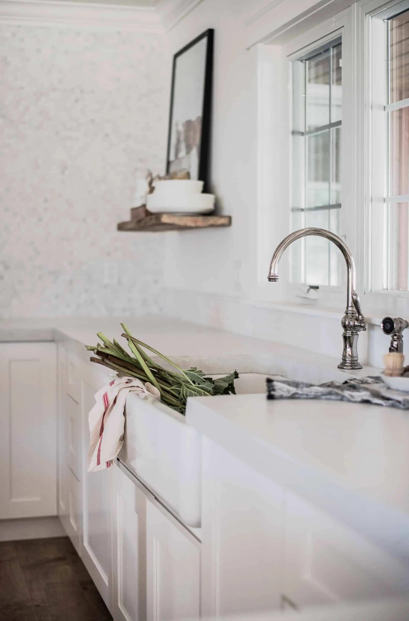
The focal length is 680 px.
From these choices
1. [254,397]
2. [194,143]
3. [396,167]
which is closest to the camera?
[254,397]

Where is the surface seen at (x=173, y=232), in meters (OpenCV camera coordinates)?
(-0.17, -0.43, 3.75)

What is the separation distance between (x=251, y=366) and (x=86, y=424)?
0.68 metres

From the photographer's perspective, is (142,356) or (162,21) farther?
(162,21)

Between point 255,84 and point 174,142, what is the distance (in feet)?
2.92

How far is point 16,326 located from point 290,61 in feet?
5.49

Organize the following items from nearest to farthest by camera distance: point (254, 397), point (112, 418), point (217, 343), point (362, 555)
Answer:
1. point (362, 555)
2. point (254, 397)
3. point (112, 418)
4. point (217, 343)

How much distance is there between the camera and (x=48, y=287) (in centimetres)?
365

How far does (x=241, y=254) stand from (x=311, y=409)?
1630mm

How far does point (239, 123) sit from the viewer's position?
281 centimetres

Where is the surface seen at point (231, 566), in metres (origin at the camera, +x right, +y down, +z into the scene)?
(0.05, 0.44, 1.16)

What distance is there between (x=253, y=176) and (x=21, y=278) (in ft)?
5.04

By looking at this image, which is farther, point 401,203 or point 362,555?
point 401,203

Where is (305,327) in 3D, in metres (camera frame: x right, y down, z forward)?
(0.34, 0.06, 2.29)

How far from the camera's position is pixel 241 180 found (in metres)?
2.79

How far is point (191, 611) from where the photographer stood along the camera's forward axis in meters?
1.33

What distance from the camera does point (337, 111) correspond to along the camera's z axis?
2.29 metres

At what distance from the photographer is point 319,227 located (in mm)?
2424

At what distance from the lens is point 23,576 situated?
2.67 metres

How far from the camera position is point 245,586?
111cm

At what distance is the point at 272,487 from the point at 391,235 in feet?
4.06

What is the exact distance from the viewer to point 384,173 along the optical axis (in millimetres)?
2072

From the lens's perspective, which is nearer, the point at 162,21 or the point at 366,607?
the point at 366,607
